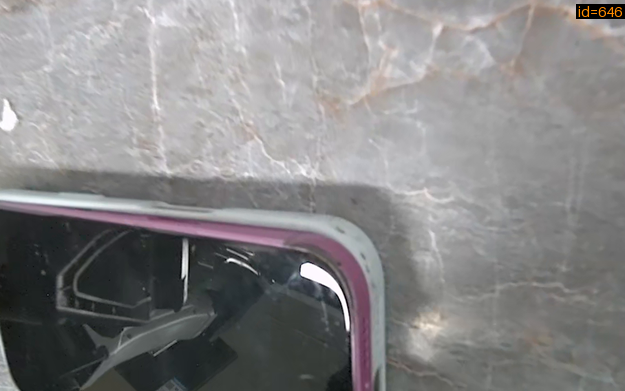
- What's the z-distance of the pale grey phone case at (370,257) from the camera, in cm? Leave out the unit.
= 10.3
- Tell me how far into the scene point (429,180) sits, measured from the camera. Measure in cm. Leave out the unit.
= 9.7
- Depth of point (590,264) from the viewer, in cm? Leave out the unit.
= 8.5
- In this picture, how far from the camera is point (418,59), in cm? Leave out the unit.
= 9.4
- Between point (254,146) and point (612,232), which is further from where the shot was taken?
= point (254,146)
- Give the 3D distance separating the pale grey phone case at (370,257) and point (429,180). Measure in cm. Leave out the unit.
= 2.0
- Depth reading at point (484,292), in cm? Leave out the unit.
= 9.5
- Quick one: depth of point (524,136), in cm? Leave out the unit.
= 8.7
